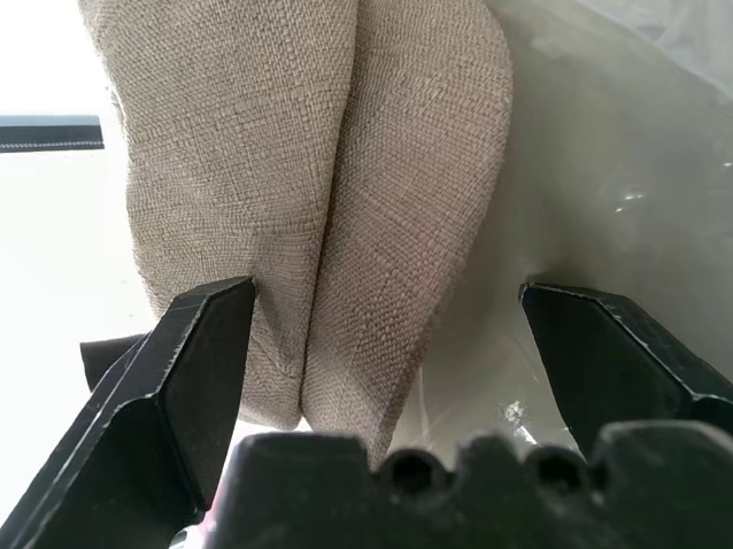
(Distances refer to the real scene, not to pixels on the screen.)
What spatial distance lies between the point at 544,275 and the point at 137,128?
0.307ft

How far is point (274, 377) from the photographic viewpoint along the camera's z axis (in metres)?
0.111

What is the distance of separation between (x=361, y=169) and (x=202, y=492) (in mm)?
65

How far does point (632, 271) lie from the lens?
0.087m

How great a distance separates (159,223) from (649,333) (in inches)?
4.11

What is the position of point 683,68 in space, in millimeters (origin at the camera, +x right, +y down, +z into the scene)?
(51, -33, 73)

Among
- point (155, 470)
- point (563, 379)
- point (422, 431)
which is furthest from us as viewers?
point (422, 431)

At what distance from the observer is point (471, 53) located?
8.1cm

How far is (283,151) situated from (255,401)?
0.063m

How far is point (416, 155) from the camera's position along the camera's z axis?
0.276ft

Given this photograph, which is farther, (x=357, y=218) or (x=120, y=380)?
(x=357, y=218)

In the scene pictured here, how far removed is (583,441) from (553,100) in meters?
0.065

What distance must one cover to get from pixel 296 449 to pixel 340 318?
49 mm

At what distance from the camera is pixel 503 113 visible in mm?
79

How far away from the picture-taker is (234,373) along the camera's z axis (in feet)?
0.281

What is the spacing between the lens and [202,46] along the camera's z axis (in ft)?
0.289

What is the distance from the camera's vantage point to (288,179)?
0.308 ft

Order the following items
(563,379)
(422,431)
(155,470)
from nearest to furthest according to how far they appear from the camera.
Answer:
(155,470) < (563,379) < (422,431)

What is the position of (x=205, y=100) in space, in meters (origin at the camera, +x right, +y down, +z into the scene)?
(-0.033, -0.035, 0.091)

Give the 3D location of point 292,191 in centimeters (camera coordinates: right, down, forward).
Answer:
(-1.6, -1.7, 9.5)

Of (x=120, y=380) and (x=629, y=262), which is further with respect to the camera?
(x=629, y=262)

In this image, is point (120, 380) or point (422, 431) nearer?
point (120, 380)

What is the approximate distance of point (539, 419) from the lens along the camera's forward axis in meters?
0.098
